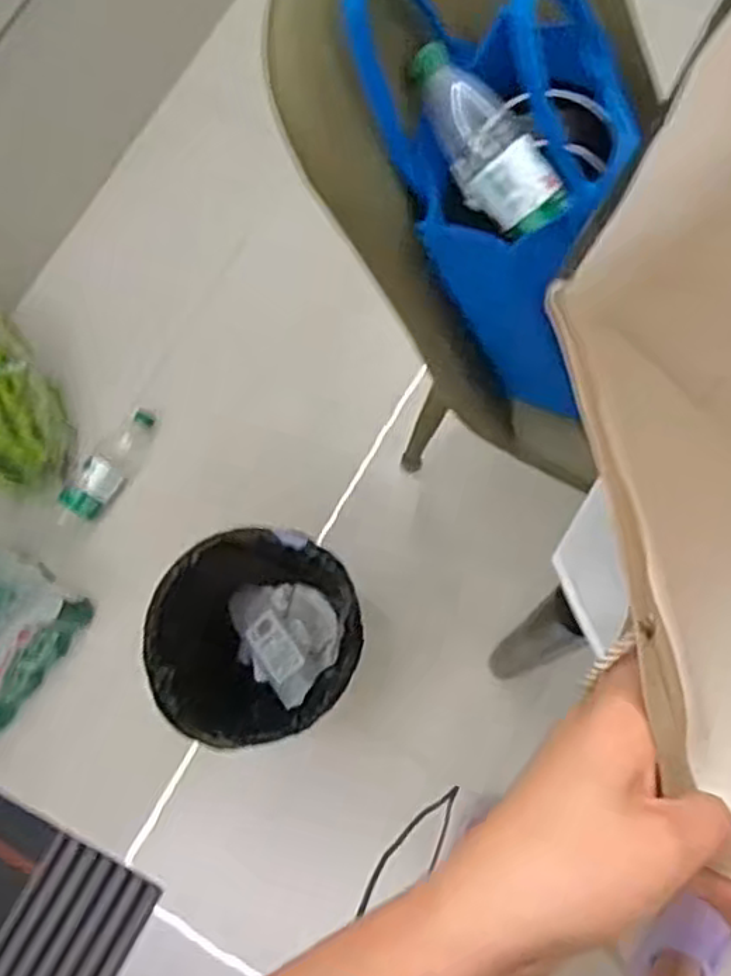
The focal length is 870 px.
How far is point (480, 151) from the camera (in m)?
0.690
